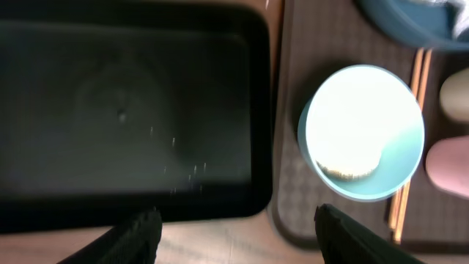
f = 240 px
Is the bowl at [362, 85] sitting left or right of the fingertips?
A) left B) right
B

Is the wooden chopstick at [427, 59] sitting left or right of the fingertips?
A) left B) right
B

Is the black tray at [135, 118] sitting left or right of the fingertips?
A) right B) left
B

